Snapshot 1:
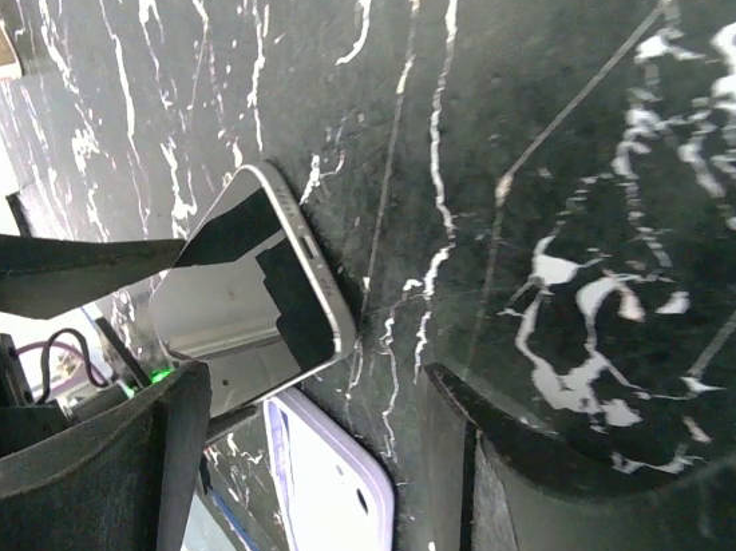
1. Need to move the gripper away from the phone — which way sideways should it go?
Right.
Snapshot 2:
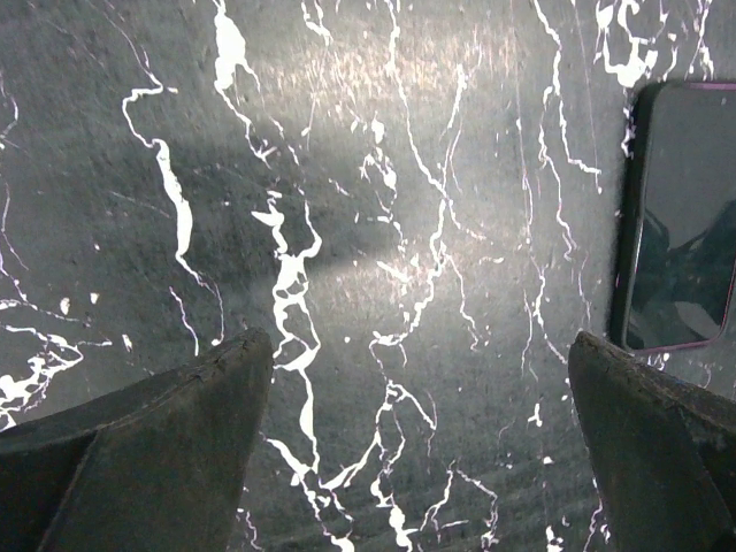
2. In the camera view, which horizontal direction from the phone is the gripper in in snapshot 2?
Left.
